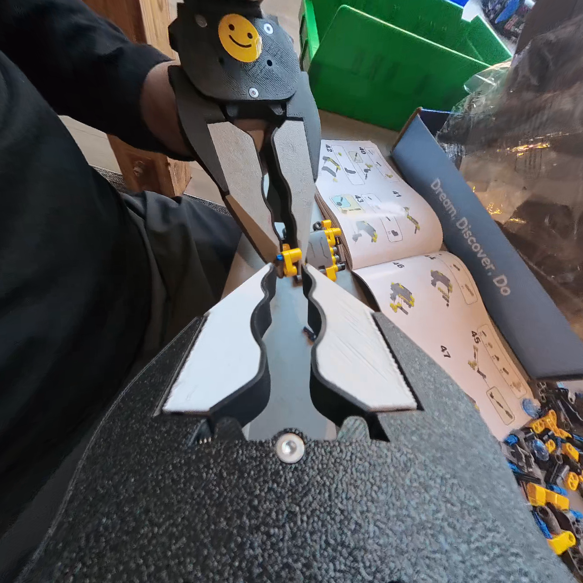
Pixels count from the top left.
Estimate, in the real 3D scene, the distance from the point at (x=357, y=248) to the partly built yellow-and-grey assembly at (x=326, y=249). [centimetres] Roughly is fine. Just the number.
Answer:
4
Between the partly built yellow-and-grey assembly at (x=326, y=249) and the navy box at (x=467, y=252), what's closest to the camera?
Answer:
partly built yellow-and-grey assembly
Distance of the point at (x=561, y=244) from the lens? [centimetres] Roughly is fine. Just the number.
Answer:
23
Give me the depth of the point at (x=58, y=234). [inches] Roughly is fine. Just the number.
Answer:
6
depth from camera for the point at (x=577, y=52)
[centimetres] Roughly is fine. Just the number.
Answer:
21
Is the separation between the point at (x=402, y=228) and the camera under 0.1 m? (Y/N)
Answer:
N.
